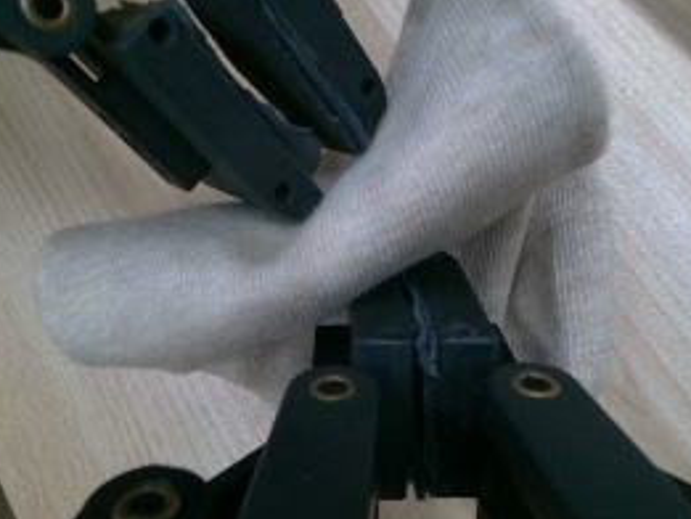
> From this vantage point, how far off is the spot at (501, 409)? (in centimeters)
5.6
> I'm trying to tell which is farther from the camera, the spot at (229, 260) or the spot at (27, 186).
spot at (27, 186)
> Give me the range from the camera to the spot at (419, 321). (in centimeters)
6.9
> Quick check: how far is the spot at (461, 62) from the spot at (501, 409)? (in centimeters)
3.7
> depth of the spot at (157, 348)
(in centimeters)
7.6
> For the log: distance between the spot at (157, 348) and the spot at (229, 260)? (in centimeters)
1.7
